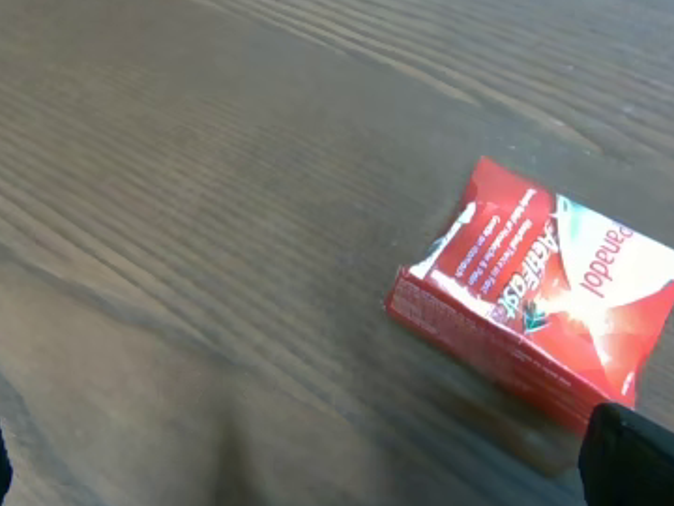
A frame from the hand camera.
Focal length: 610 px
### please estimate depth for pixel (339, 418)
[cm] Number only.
21.5

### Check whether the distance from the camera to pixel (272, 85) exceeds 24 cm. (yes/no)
Yes.

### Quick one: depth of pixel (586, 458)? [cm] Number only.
10.1

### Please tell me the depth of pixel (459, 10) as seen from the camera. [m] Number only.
0.362

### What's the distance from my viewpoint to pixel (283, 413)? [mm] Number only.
214

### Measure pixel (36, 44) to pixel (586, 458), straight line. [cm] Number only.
33.5

